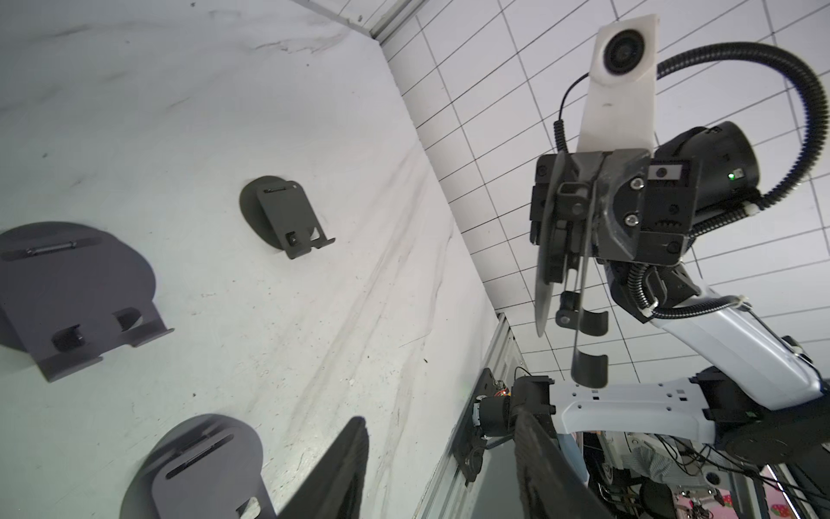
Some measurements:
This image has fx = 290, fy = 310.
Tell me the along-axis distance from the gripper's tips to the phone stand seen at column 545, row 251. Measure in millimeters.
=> 74 mm.
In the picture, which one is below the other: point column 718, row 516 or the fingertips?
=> Point column 718, row 516.
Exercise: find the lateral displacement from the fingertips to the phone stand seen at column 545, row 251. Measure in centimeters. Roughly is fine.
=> Right: 6 cm.
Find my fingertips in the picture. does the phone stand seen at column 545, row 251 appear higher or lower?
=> Higher.
